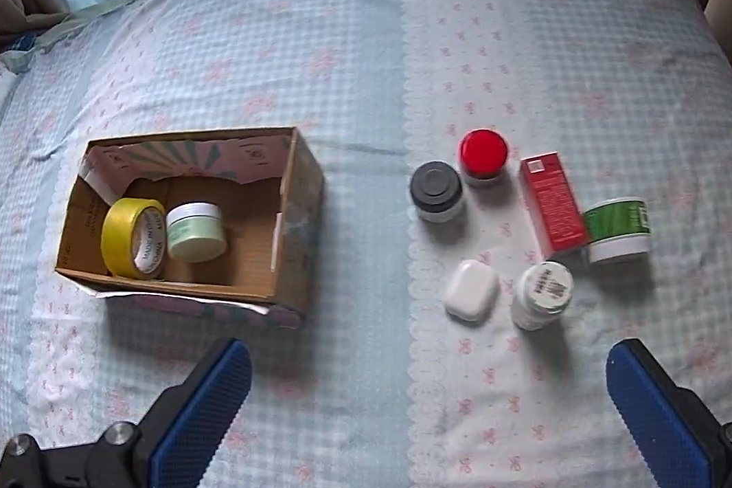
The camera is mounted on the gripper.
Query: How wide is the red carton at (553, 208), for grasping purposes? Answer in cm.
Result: 4.5 cm
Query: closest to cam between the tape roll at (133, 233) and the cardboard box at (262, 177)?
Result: the tape roll
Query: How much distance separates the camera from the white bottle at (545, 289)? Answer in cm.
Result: 30.2 cm
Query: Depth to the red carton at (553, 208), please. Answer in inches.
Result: 15.2 in
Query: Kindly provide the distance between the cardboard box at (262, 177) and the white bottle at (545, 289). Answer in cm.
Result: 32.0 cm
